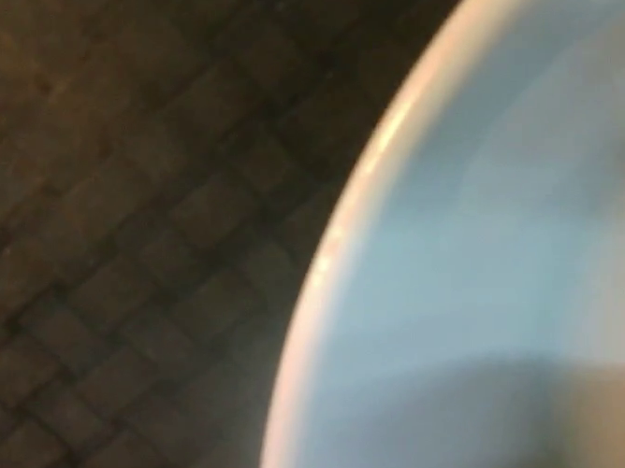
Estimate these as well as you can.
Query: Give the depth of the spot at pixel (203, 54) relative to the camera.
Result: The depth is 11.2 centimetres.
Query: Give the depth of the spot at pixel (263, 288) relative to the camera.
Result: The depth is 12.3 centimetres.
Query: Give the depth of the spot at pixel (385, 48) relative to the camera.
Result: The depth is 10.6 centimetres.
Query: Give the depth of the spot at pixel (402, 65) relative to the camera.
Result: The depth is 10.6 centimetres.
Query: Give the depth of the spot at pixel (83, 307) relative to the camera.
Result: The depth is 13.0 centimetres.
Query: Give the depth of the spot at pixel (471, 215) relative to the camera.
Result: The depth is 8.9 centimetres.
